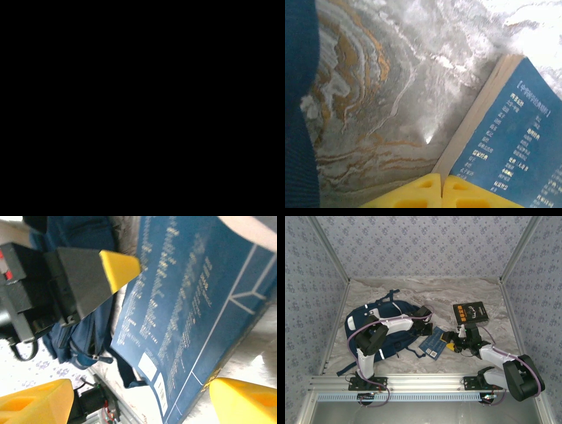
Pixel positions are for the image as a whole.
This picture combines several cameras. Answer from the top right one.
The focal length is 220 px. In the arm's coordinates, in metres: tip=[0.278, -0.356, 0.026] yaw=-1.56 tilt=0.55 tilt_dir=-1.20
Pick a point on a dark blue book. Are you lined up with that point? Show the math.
Dark blue book: at (535, 156)
Going straight down, the gripper lands at: (429, 175)
Offset right in the picture ≈ 0.053 m
Offset up in the picture ≈ 0.003 m
Picture right, in the arm's axes = (cos(yaw), sin(yaw)) = (cos(-1.56), sin(-1.56)) = (0.011, -1.000)
Picture up, in the arm's axes = (-sin(yaw), cos(yaw)) = (1.000, 0.011)
Move = offset right × picture right + offset up × picture up = 0.053 × (0.011, -1.000) + 0.003 × (1.000, 0.011) = (0.004, -0.053) m
Target = tip + move = (0.278, -0.356) + (0.004, -0.053) = (0.282, -0.409) m
Distance to move = √(0.004² + (-0.053)²) = 0.053 m
Lined up (within 0.02 m)? 0.053 ≥ 0.02, so no
